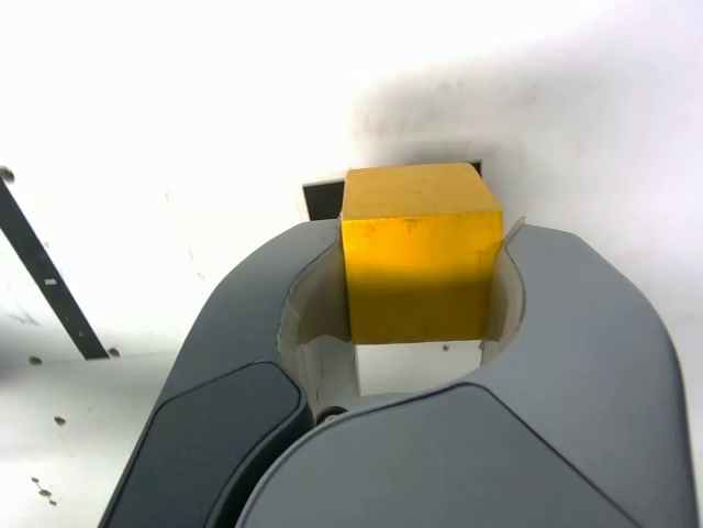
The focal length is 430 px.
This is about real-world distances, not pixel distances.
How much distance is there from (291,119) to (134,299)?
162 millimetres

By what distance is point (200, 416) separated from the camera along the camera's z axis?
6.8 centimetres

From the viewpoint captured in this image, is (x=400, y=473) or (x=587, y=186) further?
(x=587, y=186)

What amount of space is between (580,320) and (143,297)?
273 millimetres

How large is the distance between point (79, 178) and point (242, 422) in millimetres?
234

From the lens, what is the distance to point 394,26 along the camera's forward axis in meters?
0.196

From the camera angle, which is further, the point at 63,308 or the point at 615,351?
the point at 63,308

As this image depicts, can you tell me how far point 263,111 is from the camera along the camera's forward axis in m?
0.218

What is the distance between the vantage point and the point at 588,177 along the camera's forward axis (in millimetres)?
228

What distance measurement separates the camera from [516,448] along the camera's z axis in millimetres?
54

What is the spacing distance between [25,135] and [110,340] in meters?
0.143

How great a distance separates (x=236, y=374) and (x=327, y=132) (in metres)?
0.172

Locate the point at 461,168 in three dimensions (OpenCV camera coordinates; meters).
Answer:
(0.034, -0.029, 0.129)

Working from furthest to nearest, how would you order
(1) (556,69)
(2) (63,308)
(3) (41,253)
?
(2) (63,308), (3) (41,253), (1) (556,69)

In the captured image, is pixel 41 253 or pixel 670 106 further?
pixel 41 253

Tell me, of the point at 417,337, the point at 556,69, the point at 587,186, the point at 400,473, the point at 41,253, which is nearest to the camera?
the point at 400,473

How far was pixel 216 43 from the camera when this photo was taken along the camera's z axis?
0.203 metres

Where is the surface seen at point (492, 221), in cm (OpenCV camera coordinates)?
(3.4, -1.0, 10.1)

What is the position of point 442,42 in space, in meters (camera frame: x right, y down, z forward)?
(0.044, -0.103, 0.198)

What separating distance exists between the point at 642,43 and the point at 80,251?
1.063 feet

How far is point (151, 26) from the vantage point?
0.658 ft

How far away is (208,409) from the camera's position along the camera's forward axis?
0.227 feet

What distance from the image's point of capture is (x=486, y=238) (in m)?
0.102
